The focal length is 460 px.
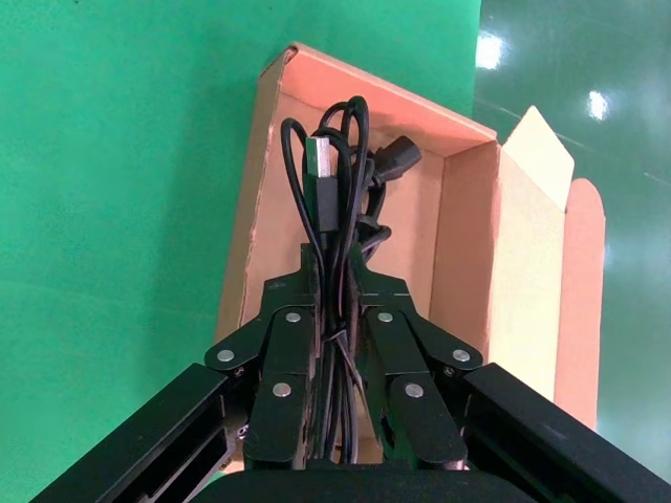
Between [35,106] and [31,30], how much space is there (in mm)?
42

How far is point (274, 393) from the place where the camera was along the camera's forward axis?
0.087 m

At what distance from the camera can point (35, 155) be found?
0.761ft

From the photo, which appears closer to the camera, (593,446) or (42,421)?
(593,446)

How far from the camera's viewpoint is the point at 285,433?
7.8 cm

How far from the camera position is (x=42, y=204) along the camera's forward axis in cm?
23.2

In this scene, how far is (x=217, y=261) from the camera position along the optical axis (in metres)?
0.282

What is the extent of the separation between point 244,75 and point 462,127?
0.531 feet

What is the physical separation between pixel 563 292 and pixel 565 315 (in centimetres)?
2.3

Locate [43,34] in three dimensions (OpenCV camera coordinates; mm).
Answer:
(-160, -119, 239)

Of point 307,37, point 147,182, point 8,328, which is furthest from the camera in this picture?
point 307,37

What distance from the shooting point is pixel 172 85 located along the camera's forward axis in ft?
0.904

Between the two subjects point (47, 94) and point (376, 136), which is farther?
point (376, 136)

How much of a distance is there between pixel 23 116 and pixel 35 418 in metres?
0.158

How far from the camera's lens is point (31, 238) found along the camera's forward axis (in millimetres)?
228

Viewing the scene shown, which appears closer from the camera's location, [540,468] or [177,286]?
[540,468]

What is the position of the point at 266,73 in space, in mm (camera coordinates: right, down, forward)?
(-45, -115, 294)

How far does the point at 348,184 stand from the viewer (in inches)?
5.72

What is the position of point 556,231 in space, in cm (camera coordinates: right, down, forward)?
(21.6, -2.0, 46.5)

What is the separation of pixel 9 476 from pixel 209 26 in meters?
0.281

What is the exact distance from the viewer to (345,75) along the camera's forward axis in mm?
288

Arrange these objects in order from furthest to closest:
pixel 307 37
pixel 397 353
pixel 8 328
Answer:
pixel 307 37, pixel 8 328, pixel 397 353

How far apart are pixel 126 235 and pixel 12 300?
6.6cm
